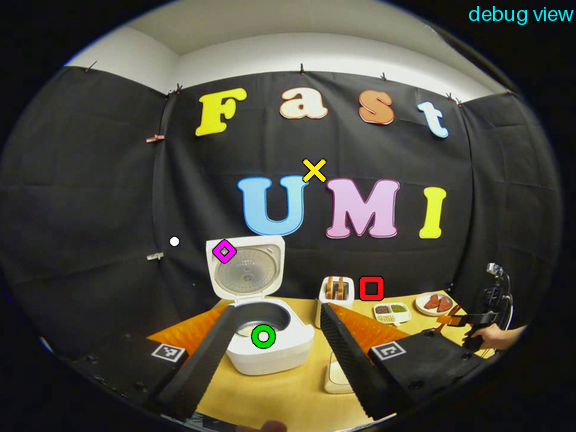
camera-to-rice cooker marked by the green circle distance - 39.3 cm
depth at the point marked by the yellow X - 84.7 cm
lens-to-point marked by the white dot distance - 91.0 cm
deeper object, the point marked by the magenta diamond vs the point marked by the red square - the point marked by the red square
